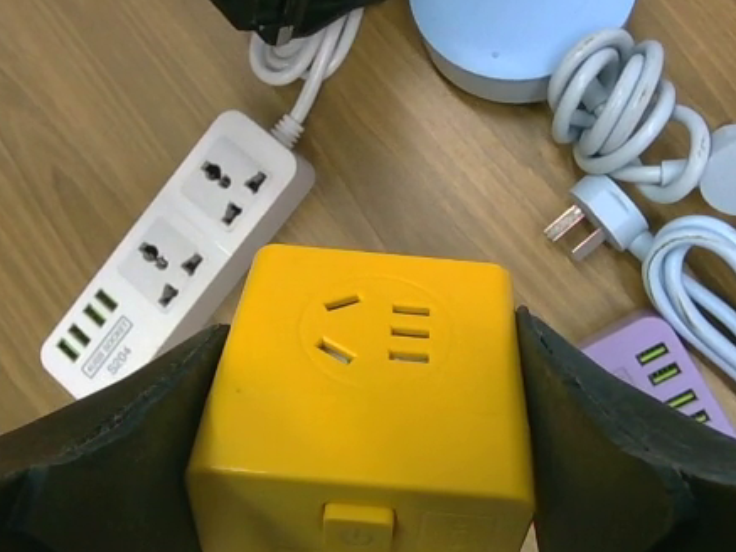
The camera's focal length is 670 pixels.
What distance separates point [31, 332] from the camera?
It's about 36.7 centimeters away.

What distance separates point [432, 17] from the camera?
It's about 29.0 centimeters away.

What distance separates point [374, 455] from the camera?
It's about 11.3 centimeters away.

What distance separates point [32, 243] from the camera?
It's about 36.9 centimeters away.

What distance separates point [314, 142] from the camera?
It's about 33.9 centimeters away.

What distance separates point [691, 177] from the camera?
It's about 25.6 centimeters away.

